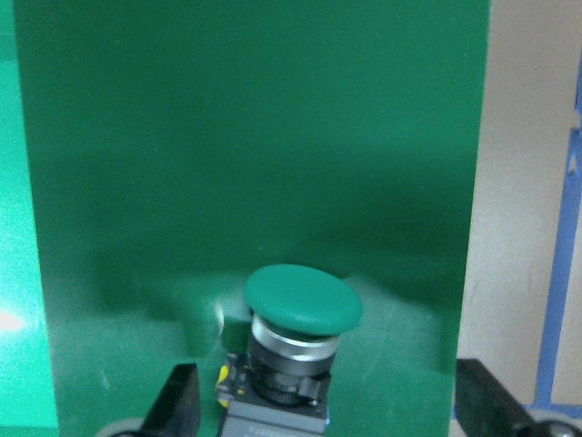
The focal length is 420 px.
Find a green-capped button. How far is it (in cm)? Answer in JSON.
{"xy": [304, 299], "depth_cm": 14.0}
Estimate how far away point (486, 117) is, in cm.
20.7
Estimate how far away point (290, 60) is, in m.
0.133
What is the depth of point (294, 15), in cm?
13.1
